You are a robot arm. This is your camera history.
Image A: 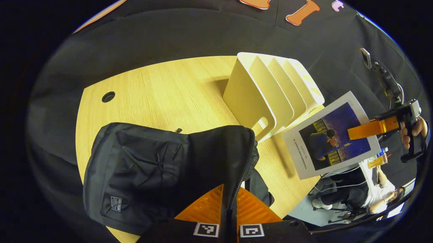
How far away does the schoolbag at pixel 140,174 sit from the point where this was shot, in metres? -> 0.253
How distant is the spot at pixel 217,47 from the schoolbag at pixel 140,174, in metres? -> 0.657
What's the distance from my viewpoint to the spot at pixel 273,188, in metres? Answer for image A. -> 0.318
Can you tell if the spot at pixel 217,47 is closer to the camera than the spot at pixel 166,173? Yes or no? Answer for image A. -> No.
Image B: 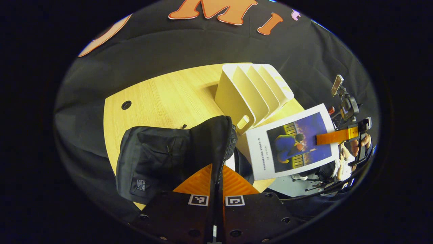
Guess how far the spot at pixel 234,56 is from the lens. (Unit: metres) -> 0.625
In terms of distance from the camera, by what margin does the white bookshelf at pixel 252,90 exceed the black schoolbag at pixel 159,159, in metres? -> 0.088
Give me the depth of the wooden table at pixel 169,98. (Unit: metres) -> 0.440
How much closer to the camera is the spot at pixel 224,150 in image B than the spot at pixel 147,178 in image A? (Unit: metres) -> 0.126
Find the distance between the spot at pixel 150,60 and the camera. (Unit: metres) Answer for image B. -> 0.353
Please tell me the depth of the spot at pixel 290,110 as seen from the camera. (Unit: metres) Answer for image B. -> 0.601
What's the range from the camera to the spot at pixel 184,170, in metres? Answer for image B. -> 0.271
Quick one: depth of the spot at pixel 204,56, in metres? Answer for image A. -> 0.608
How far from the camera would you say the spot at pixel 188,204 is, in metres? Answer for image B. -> 0.052
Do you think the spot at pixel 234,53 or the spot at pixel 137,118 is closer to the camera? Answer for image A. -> spot at pixel 137,118
